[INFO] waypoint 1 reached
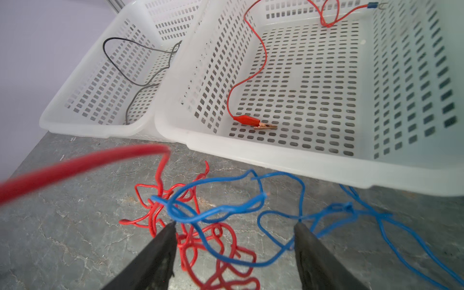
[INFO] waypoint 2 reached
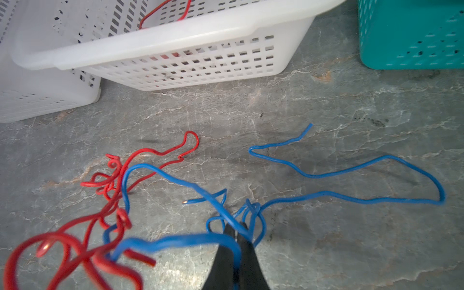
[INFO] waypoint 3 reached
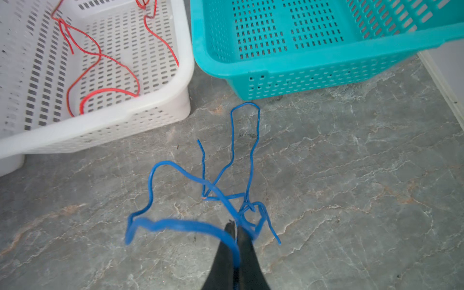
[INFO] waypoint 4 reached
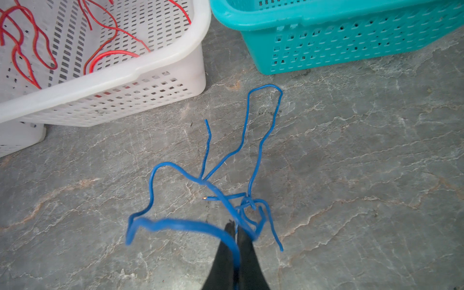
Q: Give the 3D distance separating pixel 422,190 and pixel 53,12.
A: 51.5cm
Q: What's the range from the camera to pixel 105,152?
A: 23.0cm
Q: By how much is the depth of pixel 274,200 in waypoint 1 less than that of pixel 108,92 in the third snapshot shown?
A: 6.1cm
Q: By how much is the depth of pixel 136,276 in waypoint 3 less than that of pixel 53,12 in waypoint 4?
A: 5.6cm
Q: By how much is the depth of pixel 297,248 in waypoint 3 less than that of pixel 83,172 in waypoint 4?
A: 4.4cm
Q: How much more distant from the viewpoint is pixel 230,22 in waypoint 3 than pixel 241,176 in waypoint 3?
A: 7.6cm
